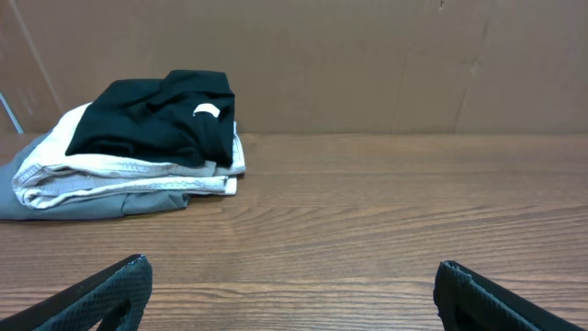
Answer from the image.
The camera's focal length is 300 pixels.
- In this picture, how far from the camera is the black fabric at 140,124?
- 40.3 centimeters
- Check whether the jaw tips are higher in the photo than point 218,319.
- Yes
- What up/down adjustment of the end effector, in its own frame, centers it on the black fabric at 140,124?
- Down 5.4 centimeters
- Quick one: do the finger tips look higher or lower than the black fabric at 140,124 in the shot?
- Lower
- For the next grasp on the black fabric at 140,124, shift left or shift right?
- Left
